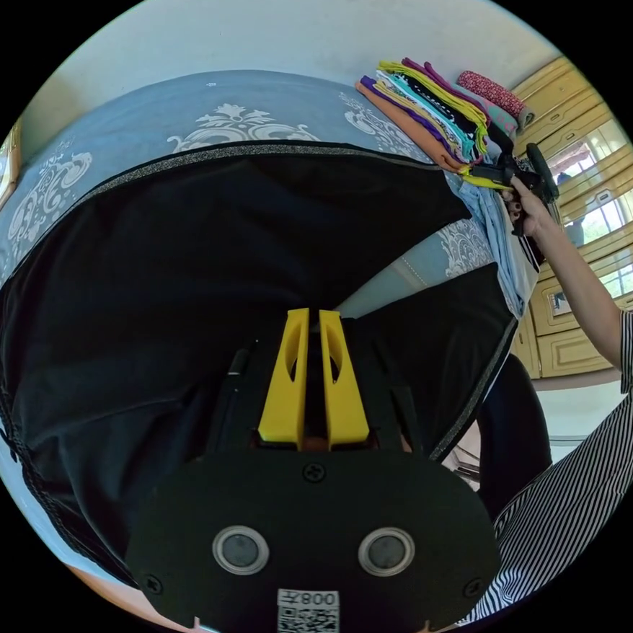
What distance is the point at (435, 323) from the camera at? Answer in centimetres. 23.7
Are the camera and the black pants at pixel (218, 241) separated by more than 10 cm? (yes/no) Yes
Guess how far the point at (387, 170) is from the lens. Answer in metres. 0.283
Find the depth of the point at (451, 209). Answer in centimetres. 34.0
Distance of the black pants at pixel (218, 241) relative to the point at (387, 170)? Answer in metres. 0.303
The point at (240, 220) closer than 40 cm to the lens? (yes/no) Yes
